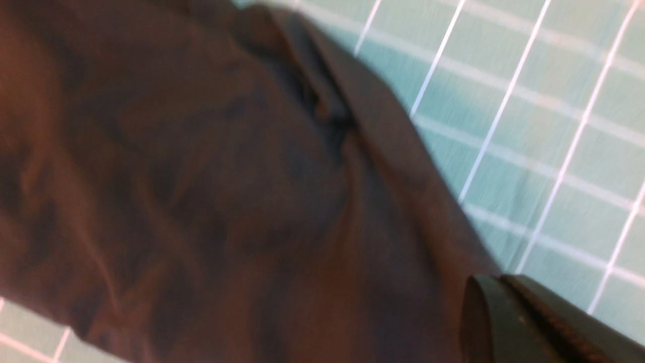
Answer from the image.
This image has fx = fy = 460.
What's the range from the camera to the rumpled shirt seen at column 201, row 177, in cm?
28.0 centimeters.
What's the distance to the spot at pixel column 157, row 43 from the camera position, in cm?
28.5 centimeters.
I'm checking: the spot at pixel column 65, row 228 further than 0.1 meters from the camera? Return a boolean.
True
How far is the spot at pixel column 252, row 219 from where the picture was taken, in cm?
27.7 centimeters.
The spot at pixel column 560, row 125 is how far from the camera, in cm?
27.0 centimeters.
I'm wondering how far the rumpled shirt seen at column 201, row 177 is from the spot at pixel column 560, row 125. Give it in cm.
21.6 centimeters.
